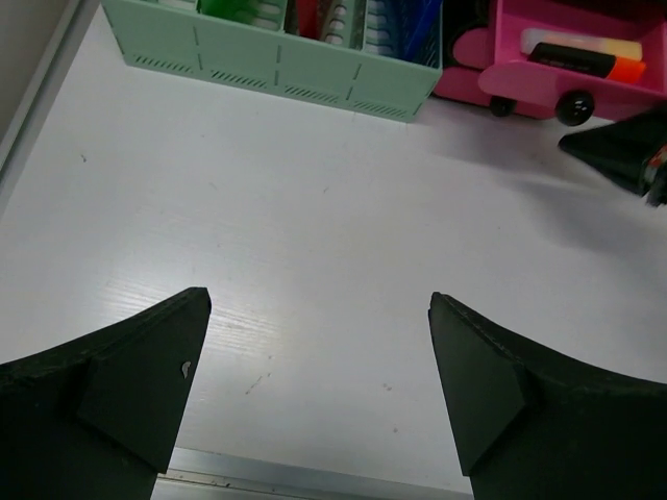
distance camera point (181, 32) It's about 38.6 centimeters away.
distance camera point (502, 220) It's about 47.3 centimeters away.
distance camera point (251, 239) It's about 41.1 centimeters away.
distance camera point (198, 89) It's about 44.3 centimeters away.
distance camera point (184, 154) It's about 42.0 centimeters away.
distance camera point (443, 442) It's about 39.6 centimeters away.
